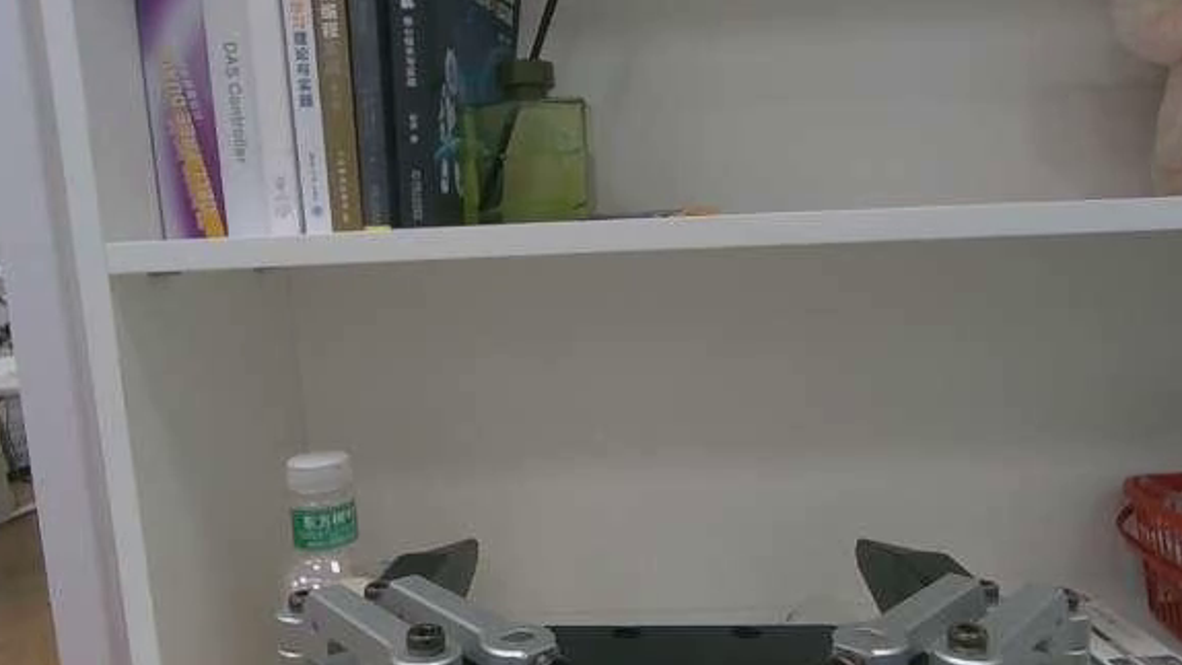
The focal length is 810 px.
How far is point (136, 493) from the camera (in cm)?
49.2
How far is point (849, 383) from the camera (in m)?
0.71
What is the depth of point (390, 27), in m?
0.50
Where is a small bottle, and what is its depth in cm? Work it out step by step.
Pixel: (324, 517)
Endpoints: (291, 524), (357, 526)
Size in the image = √((357 - 291)² + (526 - 524)²) = 66 px
Actual size ≈ 4.0 cm
Distance from the camera = focal length × actual size / size in the image = 810 × 4.0 / 66 = 49.1 cm
